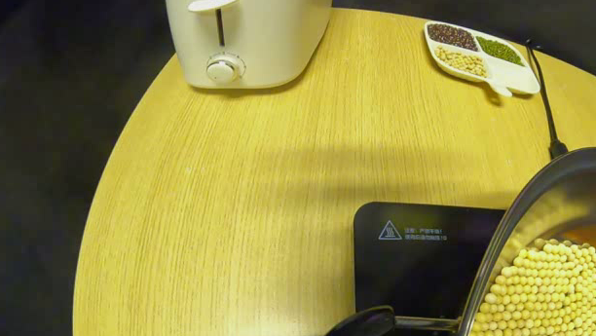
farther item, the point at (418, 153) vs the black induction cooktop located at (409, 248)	the point at (418, 153)
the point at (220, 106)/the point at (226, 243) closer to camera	the point at (226, 243)
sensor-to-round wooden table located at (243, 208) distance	228 mm
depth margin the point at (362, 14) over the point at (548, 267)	302 mm
